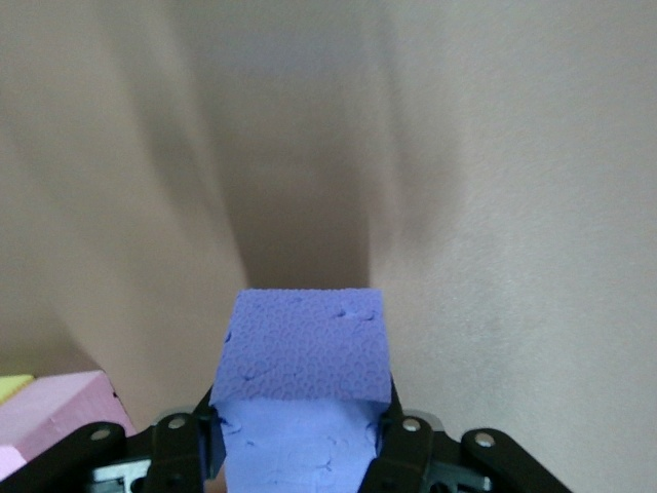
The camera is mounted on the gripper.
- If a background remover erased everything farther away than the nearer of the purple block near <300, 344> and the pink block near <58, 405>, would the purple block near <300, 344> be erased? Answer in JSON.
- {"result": "no"}
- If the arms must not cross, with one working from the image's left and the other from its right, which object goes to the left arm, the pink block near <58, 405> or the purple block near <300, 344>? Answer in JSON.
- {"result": "the pink block"}
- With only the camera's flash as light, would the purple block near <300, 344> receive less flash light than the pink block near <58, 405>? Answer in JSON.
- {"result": "no"}
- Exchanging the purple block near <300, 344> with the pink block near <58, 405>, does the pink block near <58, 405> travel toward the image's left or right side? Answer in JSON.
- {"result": "right"}
